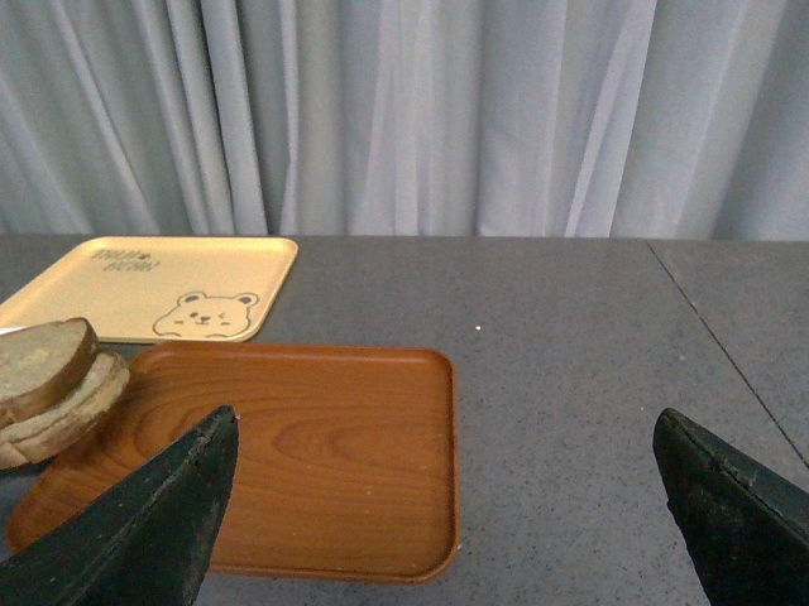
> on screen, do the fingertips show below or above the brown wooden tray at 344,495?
above
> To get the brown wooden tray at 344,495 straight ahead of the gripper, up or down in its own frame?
down
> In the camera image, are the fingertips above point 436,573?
yes
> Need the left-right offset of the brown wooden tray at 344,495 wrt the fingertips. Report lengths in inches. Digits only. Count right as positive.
-2.1
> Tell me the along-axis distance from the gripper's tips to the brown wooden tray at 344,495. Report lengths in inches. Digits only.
6.8
